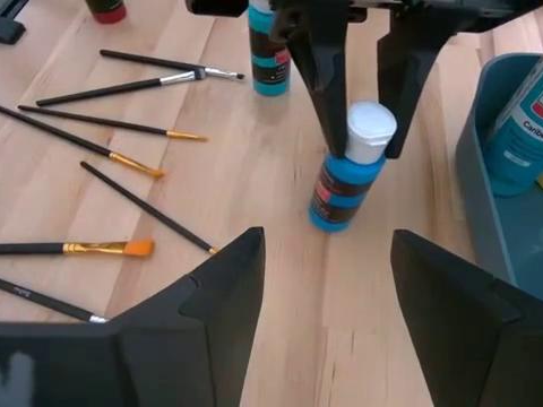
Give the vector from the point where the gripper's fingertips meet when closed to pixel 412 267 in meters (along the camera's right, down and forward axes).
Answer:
(0.015, -0.003, -0.022)

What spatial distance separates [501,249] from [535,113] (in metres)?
0.09

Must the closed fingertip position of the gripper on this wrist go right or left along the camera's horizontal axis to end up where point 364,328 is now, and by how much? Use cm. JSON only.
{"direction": "right", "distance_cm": 4.1}

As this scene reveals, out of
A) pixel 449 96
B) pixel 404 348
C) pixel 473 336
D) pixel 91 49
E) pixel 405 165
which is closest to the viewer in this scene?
pixel 473 336

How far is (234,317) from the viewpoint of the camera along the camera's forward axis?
0.08 m

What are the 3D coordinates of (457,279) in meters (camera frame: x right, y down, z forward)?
(0.037, 0.015, 0.069)

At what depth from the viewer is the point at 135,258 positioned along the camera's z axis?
25.9cm

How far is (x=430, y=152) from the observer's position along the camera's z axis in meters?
0.30

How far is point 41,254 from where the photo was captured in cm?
26.3

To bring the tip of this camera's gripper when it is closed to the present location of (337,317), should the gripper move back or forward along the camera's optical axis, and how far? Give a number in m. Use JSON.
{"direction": "forward", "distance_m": 0.127}

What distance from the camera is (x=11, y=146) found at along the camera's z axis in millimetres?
309

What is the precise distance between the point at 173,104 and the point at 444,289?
30.2 centimetres

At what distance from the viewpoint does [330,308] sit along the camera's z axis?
0.24 meters

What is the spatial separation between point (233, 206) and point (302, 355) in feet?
0.38

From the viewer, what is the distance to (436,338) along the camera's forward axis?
0.08 metres

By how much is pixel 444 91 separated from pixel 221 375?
34.2 cm

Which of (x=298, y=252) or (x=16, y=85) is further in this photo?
(x=16, y=85)

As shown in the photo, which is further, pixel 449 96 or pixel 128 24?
pixel 128 24

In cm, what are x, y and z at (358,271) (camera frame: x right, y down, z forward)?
(6.0, 4.7, 24.9)

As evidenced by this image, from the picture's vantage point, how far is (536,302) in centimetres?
6.0

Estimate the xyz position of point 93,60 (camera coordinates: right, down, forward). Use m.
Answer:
(-0.167, -0.135, 0.357)

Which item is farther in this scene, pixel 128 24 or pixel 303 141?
pixel 128 24

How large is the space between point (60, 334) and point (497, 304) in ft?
0.21

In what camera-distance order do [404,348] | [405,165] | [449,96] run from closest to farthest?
[404,348] < [405,165] < [449,96]

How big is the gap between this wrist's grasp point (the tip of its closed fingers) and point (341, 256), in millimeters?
152

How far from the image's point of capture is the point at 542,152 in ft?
0.73

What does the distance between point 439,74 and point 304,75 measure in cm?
21.1
